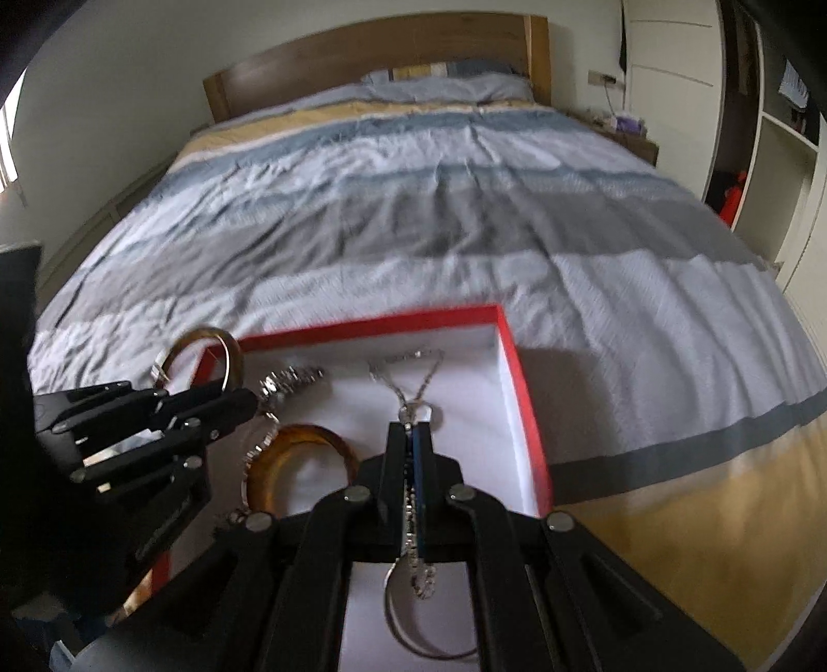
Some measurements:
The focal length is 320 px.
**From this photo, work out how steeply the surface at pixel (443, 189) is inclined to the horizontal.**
0 deg.

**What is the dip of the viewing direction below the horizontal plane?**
48 deg.

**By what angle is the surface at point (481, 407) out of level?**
4 deg.

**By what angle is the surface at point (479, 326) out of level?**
77 deg.

